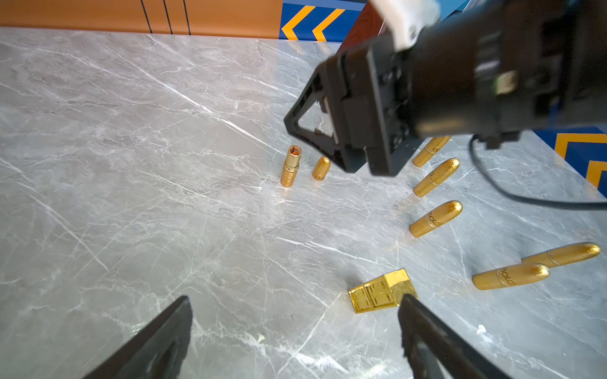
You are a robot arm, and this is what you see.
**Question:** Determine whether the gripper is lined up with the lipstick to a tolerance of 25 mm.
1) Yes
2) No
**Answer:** 1) Yes

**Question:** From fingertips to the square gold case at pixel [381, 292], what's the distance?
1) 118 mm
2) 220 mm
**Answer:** 1) 118 mm

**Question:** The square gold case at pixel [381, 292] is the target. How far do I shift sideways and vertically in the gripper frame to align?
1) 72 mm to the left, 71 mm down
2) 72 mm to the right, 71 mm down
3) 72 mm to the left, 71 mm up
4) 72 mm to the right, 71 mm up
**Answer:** 2) 72 mm to the right, 71 mm down

